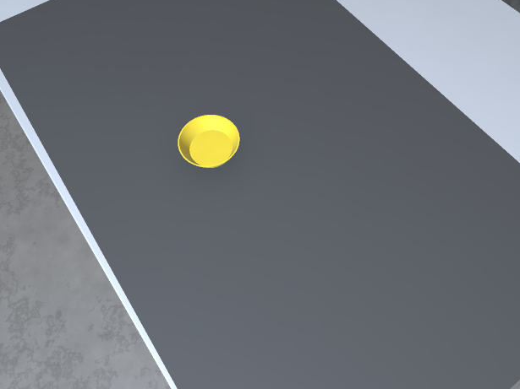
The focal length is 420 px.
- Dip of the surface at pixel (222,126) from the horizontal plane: 63°
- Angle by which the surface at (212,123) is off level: 63°
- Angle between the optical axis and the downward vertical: 25°
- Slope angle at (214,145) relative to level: 0°
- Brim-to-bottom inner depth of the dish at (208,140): 1.6 cm
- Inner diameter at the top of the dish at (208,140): 6.2 cm
